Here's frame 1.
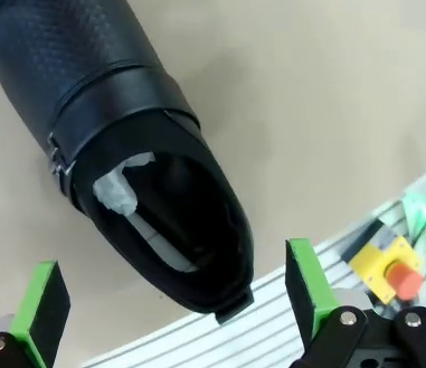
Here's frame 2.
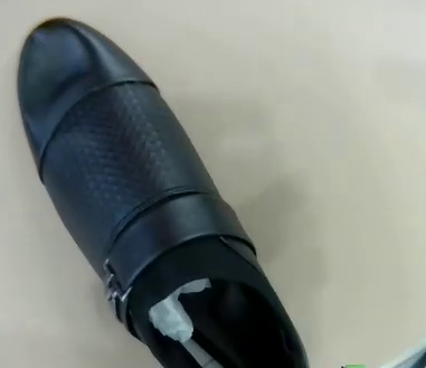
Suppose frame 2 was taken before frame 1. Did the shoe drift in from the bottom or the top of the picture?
The bottom.

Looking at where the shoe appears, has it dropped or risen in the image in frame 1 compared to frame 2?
Risen.

